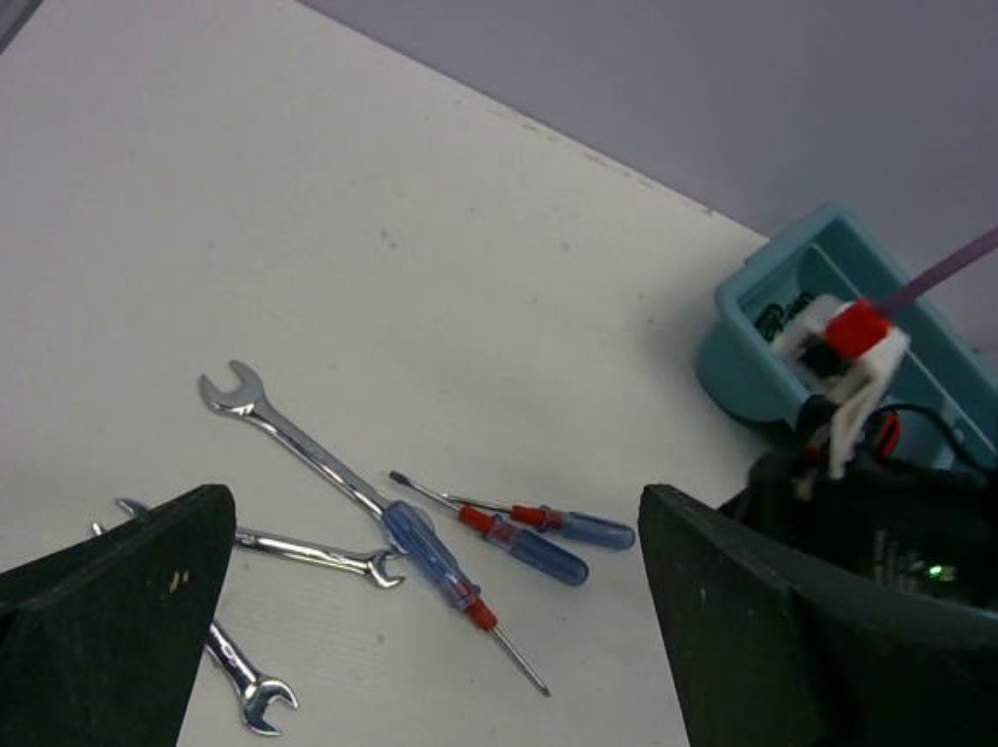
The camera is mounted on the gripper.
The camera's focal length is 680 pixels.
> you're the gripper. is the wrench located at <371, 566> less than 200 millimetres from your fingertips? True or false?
False
